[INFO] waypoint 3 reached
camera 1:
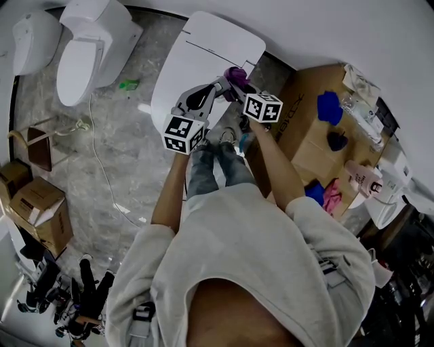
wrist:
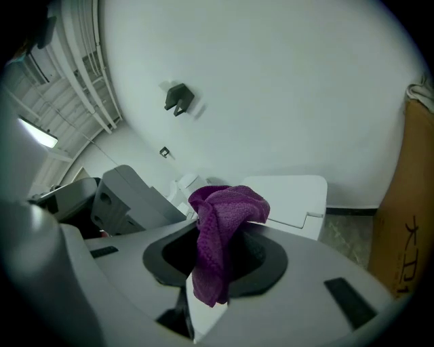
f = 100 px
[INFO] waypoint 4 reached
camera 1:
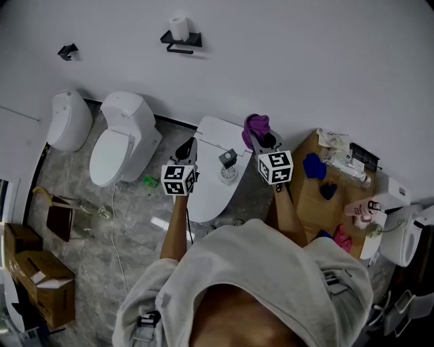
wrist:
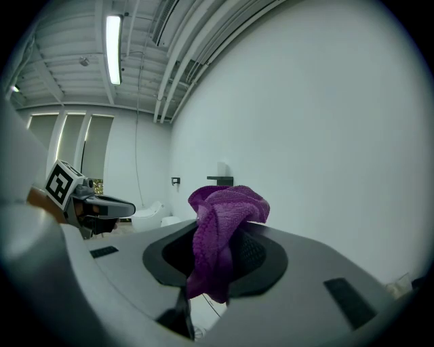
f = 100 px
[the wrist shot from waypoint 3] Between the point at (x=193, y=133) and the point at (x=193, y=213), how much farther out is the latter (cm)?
Depth difference is 16.3 centimeters.

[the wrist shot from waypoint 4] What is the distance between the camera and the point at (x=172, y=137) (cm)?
Its depth is about 232.6 centimeters.

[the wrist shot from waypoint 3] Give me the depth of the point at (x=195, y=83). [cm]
The point at (x=195, y=83) sits about 39.0 centimeters away.

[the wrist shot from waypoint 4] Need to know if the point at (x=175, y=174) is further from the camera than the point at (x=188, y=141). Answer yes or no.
yes

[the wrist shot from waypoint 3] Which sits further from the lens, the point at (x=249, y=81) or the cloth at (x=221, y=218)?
The point at (x=249, y=81) is the more distant one.

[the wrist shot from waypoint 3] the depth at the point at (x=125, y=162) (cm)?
The point at (x=125, y=162) sits about 194.9 centimeters away.

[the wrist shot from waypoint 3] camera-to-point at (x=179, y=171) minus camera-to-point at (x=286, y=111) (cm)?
That's about 176.5 centimeters.

